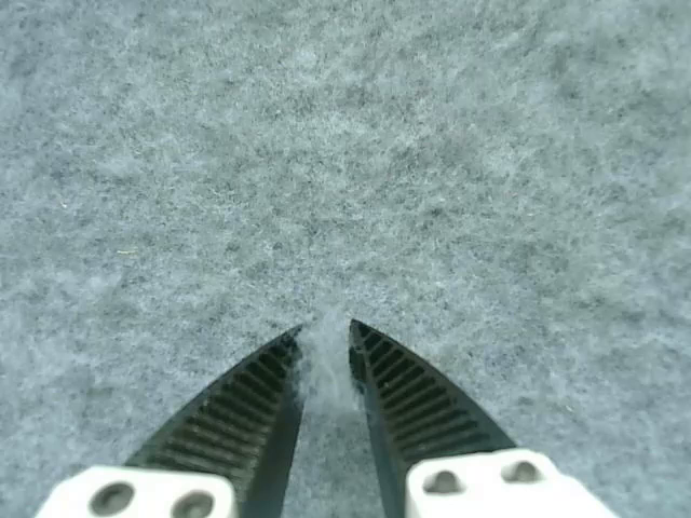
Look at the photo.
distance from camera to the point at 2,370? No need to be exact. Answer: About 147 mm from the camera.
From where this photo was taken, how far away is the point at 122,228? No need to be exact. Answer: Around 147 mm.
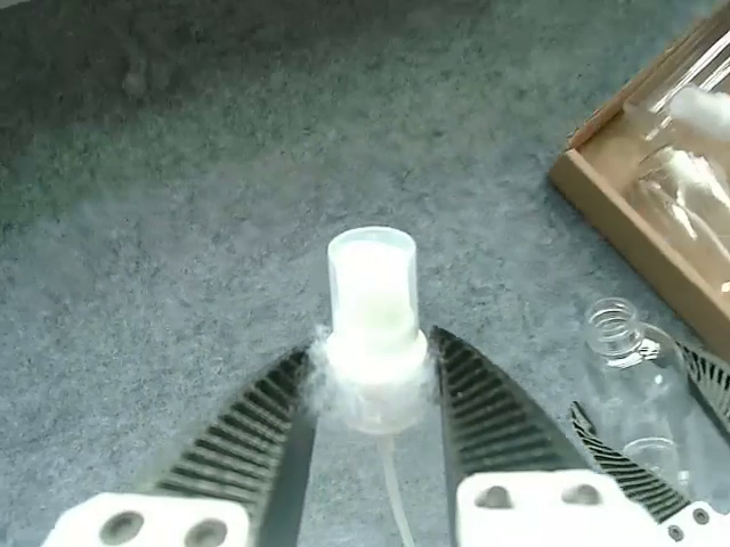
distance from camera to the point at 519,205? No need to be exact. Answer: About 320 mm from the camera.
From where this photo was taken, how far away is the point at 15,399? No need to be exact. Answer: Around 322 mm.
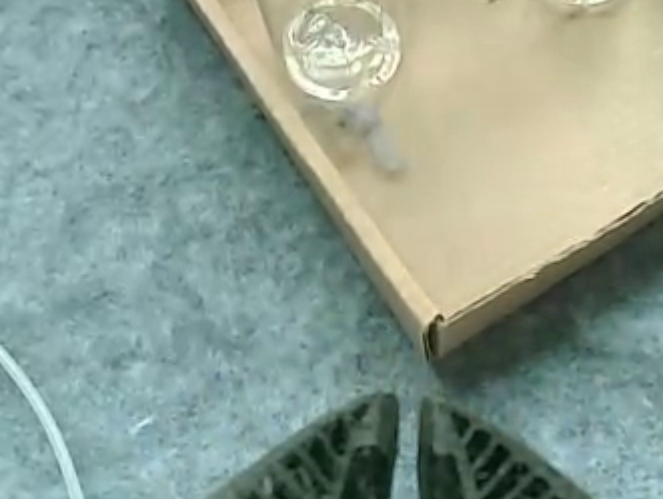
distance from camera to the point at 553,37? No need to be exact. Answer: About 276 mm from the camera.
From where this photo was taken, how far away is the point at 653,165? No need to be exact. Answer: Around 260 mm.
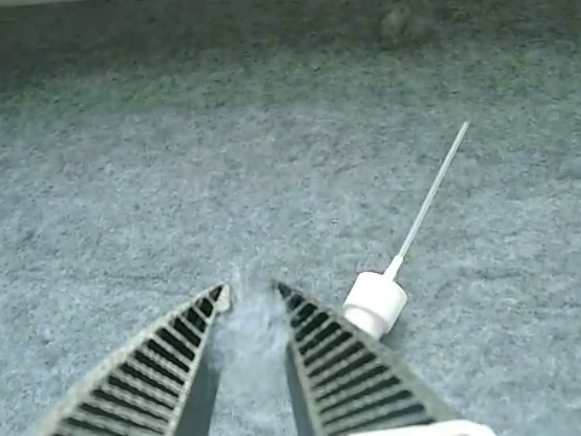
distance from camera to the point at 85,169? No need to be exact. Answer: About 342 mm from the camera.
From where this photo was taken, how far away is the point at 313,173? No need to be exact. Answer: Around 310 mm.
